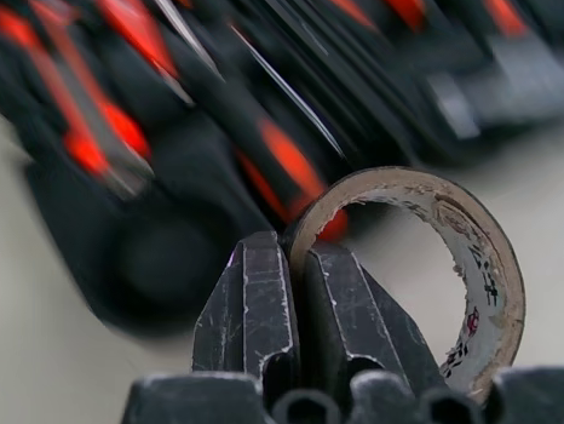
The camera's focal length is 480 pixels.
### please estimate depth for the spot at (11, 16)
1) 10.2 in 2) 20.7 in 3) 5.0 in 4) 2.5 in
1

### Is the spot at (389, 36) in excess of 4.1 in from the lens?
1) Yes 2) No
1

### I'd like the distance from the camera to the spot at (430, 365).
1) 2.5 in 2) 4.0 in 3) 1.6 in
1

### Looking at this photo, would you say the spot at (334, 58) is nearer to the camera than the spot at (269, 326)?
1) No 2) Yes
1

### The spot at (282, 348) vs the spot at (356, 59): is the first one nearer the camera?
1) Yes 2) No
1

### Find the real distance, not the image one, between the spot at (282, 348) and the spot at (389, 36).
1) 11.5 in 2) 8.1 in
2

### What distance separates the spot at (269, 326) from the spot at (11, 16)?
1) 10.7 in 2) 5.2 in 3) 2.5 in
1

